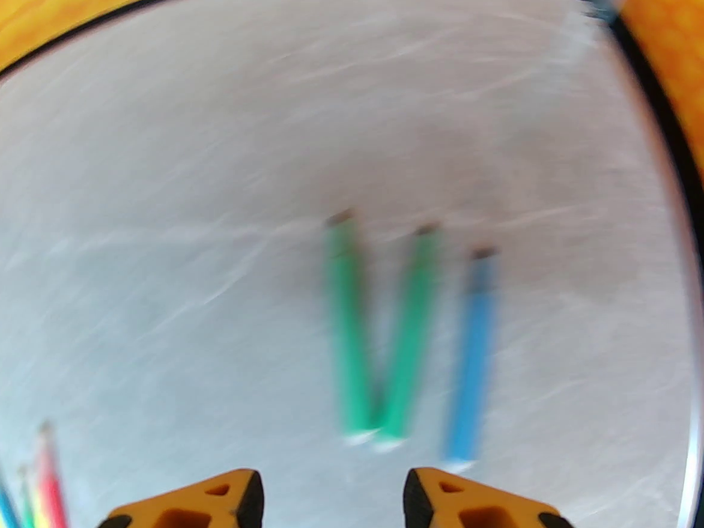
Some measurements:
From the camera's viewpoint, should the green pen at column 345, row 265 be moved right or left to close the sideways gap to the blue pen at column 462, row 443?
[A] right [B] left
A
Suppose a calibration error shifted a marker from the green pen at column 345, row 265 to the blue pen at column 462, row 443. In which direction is the shift, left or right?
[A] right [B] left
A
